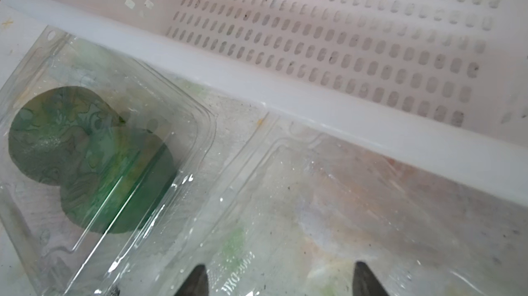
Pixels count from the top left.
Query: How far is the container @ x=90, y=138 from my fingertips? [centimeters] A rough figure will do. Write numbers in words.
Result: Sixteen centimetres
Query: you're the gripper. is the white perforated basket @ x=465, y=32 less than 26 centimetres from your fingertips?
Result: Yes
